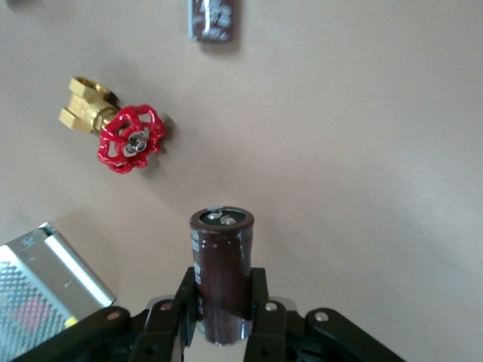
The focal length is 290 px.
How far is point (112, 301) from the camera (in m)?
0.273
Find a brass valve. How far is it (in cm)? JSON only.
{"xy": [121, 136], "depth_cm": 18.5}
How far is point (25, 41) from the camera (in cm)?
22.4
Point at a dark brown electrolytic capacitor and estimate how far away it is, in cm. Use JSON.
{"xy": [221, 264], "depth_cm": 12.9}
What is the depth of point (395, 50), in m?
0.187
